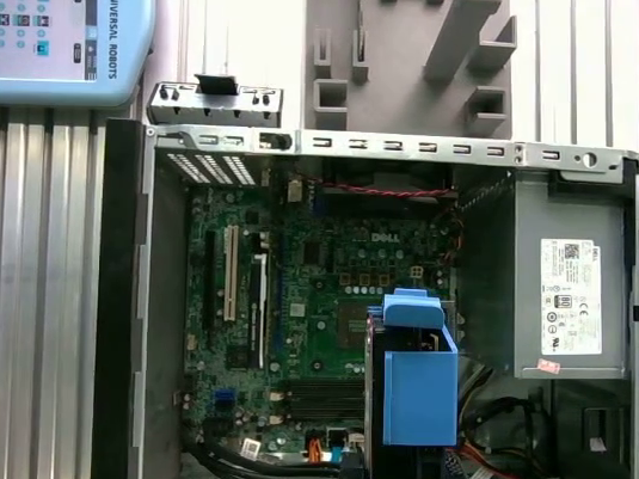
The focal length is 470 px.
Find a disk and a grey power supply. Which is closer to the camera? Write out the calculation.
Disk: pixel (419, 393), depth ≈ 12.5 cm
Grey power supply: pixel (567, 286), depth ≈ 31.8 cm
Comparison: 12.5 < 31.8
Answer: disk
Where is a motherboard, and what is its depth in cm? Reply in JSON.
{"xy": [294, 286], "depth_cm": 43.8}
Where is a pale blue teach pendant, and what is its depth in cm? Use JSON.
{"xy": [67, 43], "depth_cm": 41.7}
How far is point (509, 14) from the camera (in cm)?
48.1
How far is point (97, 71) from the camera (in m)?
0.41
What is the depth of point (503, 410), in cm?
45.9
